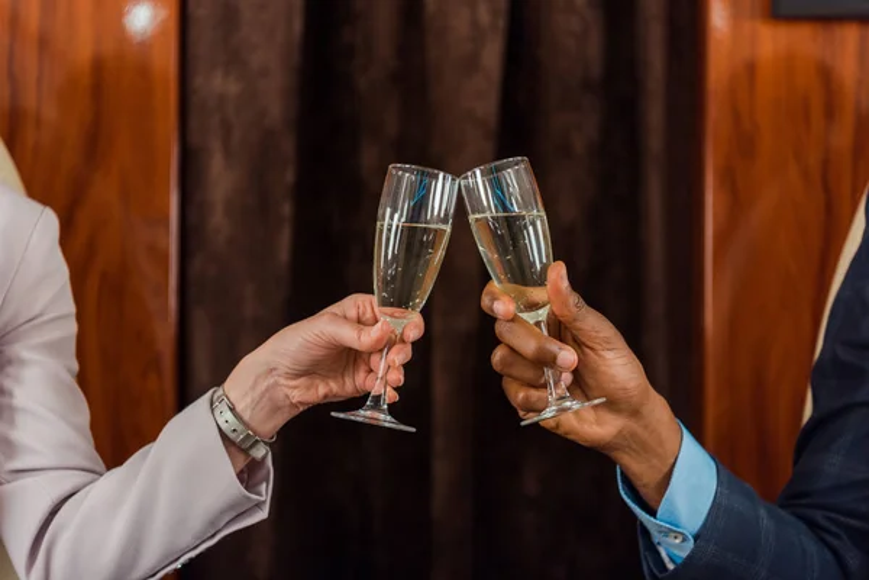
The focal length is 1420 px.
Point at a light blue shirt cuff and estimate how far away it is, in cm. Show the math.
Location: (678, 500)
Opposite edges: (659, 551), (700, 445)
Size in the image = √((700 − 659)² + (551 − 445)²) = 114 px
Actual size ≈ 8.8 cm
Depth = focal length × actual size ÷ size in the image = 1420 × 8.8 ÷ 114 = 109.6 cm
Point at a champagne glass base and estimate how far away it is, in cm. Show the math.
Location: (562, 409)
Opposite edges: (520, 424), (604, 398)
Size in the image = √((604 − 520)² + (424 − 398)²) = 88 px
Actual size ≈ 6.3 cm
Depth = focal length × actual size ÷ size in the image = 1420 × 6.3 ÷ 88 = 101.7 cm
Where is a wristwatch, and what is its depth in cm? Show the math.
Location: (238, 428)
Opposite edges: (212, 396), (264, 458)
Size in the image = √((264 − 212)² + (458 − 396)²) = 81 px
Actual size ≈ 6.3 cm
Depth = focal length × actual size ÷ size in the image = 1420 × 6.3 ÷ 81 = 110.4 cm
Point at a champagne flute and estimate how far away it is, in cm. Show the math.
Location: (517, 253)
Opposite edges: (494, 163), (561, 412)
Size in the image = √((561 − 494)² + (412 − 163)²) = 258 px
Actual size ≈ 18.4 cm
Depth = focal length × actual size ÷ size in the image = 1420 × 18.4 ÷ 258 = 101.3 cm
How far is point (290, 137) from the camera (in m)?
1.475
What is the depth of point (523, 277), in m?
1.010
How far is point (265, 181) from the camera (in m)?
1.475
